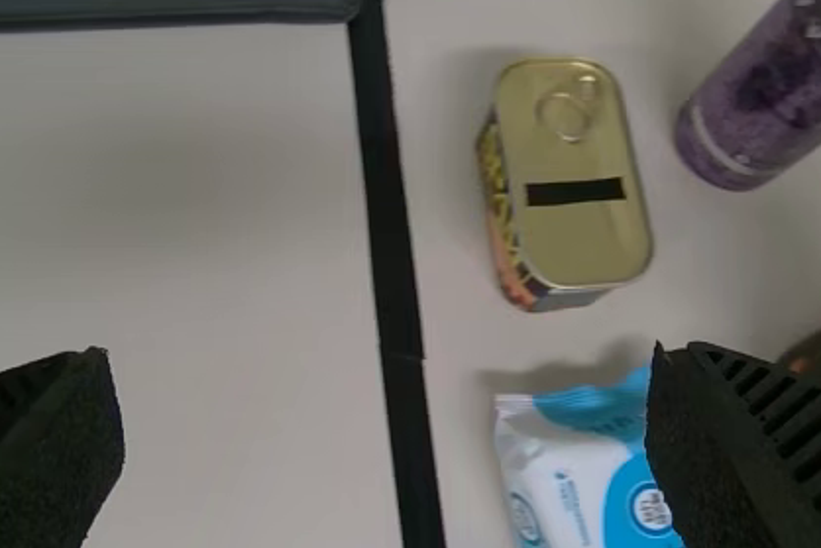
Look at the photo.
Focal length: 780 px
Prompt: Need the tin at (566, 213)'s length. (Unit: inches) Digits only.
Response: 4.2

Prompt: Could a parallel gripper set to 1 inch close around the tin at (566, 213)? Write 1 for yes and 0 for no.
Response: 0

Prompt: Range to the tin at (566, 213)? (Unit: inches) Digits only.
Response: 12.3

